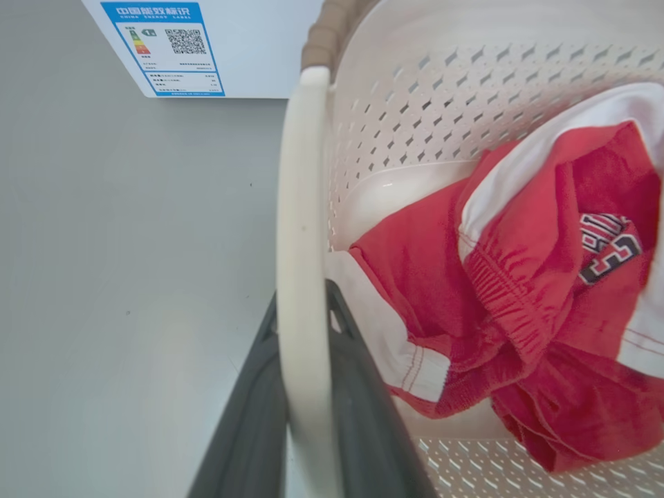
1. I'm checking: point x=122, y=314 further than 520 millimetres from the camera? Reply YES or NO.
NO
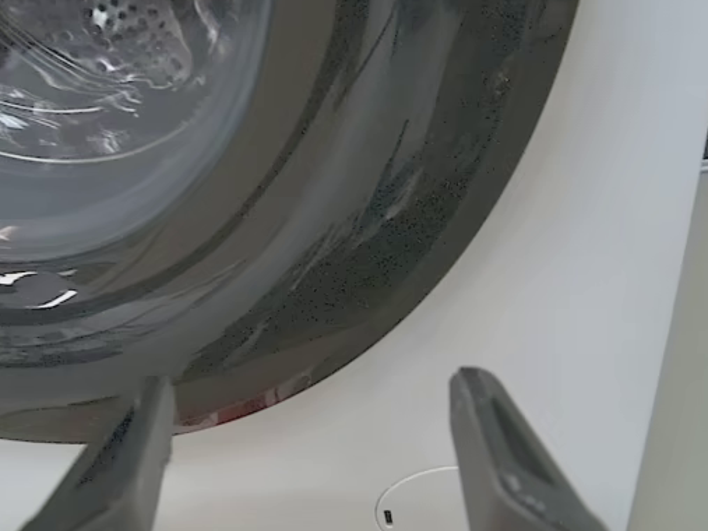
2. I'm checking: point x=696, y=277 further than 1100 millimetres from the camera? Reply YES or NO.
NO
